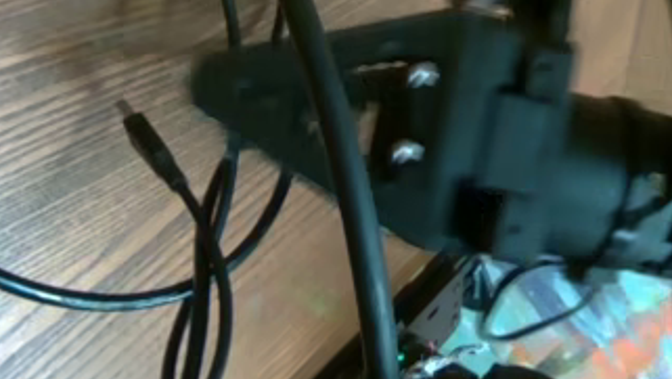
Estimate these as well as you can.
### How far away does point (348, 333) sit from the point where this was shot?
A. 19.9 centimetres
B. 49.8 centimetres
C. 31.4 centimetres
B

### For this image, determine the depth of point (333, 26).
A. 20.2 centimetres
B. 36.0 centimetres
B

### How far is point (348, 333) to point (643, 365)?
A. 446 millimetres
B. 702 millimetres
B

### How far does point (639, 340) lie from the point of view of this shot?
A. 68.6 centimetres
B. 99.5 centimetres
B

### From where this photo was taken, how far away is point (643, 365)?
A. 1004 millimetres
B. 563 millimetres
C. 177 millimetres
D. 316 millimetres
A

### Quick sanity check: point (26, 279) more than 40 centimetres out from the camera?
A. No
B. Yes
A

